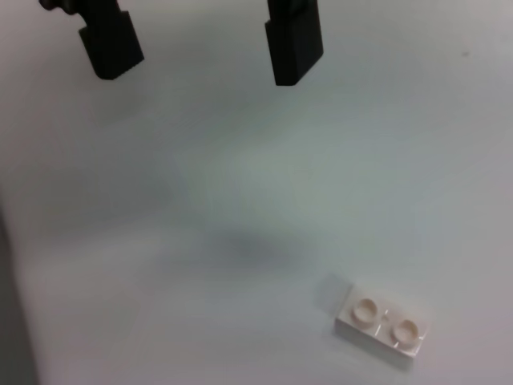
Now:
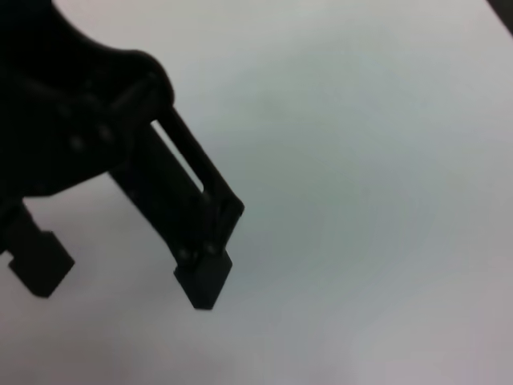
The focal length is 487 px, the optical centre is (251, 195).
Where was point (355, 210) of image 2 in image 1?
[449, 70]
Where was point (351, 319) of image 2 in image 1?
[426, 184]
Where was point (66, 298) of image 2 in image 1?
[114, 122]
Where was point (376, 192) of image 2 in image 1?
[476, 54]
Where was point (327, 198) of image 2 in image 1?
[418, 54]
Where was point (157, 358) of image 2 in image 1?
[203, 196]
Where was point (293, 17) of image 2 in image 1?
out of view
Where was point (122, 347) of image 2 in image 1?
[167, 179]
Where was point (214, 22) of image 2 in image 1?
out of view
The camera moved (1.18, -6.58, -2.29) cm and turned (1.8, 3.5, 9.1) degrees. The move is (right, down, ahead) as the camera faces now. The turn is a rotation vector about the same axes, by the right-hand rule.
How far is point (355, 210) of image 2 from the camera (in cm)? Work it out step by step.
In image 1: (449, 70)
Lens distortion: small
Corrected for the turn = (449, 70) rotated by (-1.8, -3.5, -9.1) degrees = (394, 62)
Shift in y = 62 - 210 = -148 px
Pixels from centre = 62 - 195 = -133 px
Depth = (focal length * move down - pixels from centre * move ahead) / shift = (487 * (-6.58) - (-133) * (-2.29)) / (-148) = (-3204.46 - 304.57) / (-148) = -3509.03 / (-148) = 23.7 cm
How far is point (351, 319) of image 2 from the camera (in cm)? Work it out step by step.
In image 1: (426, 184)
Lens distortion: small
Corrected for the turn = (426, 184) rotated by (-1.8, -3.5, -9.1) degrees = (390, 175)
Shift in y = 175 - 319 = -144 px
Pixels from centre = 175 - 195 = -20 px
Depth = (focal length * move down - pixels from centre * move ahead) / shift = (487 * (-6.58) - (-20) * (-2.29)) / (-144) = (-3204.46 - 45.8) / (-144) = -3250.26 / (-144) = 22.6 cm
